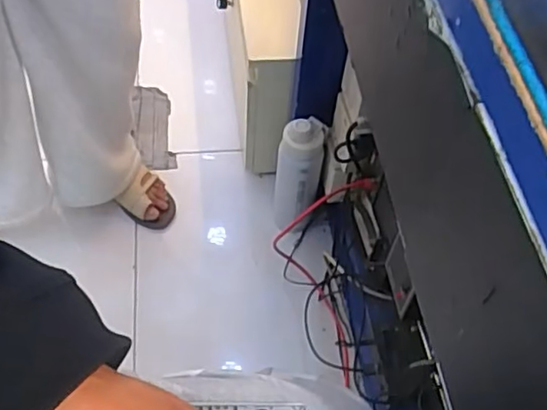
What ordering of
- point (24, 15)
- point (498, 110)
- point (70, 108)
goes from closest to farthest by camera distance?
1. point (498, 110)
2. point (24, 15)
3. point (70, 108)

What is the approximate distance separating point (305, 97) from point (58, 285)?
0.80m

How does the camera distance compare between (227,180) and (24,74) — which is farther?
(227,180)

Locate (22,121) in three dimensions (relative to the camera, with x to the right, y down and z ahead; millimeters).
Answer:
(-416, -137, 1009)

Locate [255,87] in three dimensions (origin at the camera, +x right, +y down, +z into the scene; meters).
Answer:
(-0.034, -0.216, 1.124)

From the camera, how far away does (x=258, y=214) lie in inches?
50.80

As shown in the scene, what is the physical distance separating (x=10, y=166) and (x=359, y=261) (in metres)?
0.63

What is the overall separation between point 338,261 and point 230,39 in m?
0.63

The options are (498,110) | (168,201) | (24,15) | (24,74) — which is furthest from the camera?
(168,201)

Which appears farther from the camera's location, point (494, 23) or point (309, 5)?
point (309, 5)

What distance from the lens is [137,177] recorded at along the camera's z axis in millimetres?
1233

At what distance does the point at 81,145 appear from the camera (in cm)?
110.3

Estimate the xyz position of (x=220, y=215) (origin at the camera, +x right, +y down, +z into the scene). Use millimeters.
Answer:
(-116, 24, 1304)

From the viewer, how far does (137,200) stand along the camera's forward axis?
47.52 inches

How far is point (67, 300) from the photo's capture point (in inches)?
12.00

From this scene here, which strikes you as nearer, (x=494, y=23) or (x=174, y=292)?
(x=494, y=23)

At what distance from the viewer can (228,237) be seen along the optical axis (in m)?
1.29

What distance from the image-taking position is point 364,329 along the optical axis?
3.274ft

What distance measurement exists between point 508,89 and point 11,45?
29.93 inches

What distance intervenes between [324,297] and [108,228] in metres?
0.46

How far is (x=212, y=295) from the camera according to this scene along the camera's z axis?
1267 millimetres

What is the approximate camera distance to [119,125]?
3.646ft

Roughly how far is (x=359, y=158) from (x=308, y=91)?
161mm
